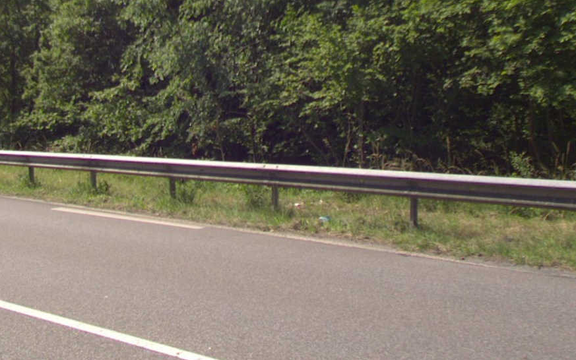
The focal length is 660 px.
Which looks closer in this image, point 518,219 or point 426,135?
point 518,219

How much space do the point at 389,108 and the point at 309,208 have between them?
23.0 feet

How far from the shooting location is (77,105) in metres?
27.7

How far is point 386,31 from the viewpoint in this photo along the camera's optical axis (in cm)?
1230

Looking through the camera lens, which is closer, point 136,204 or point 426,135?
point 136,204

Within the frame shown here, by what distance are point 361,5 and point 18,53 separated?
28144mm

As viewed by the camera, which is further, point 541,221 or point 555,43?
point 555,43

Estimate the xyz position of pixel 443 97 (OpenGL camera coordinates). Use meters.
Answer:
(3.27, 1.75, -14.87)

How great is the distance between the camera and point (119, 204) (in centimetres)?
1045

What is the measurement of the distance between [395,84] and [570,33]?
410 cm

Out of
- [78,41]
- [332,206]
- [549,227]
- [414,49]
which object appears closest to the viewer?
[549,227]

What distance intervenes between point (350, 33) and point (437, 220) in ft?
16.6

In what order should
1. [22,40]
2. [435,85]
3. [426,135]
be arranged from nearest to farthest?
[426,135] < [435,85] < [22,40]

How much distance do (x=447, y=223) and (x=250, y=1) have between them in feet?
26.0

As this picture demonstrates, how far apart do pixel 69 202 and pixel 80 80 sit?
49.9 ft

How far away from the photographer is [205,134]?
58.7ft

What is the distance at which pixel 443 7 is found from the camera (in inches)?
452

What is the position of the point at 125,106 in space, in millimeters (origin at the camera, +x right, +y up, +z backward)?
(-4791, 2081, -18946)

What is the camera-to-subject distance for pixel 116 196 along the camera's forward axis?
432 inches

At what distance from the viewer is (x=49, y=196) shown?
37.4 feet

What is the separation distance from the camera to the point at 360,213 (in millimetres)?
9626

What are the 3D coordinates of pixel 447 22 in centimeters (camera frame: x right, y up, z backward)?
(303, 299, -1324)

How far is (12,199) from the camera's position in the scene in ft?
37.4
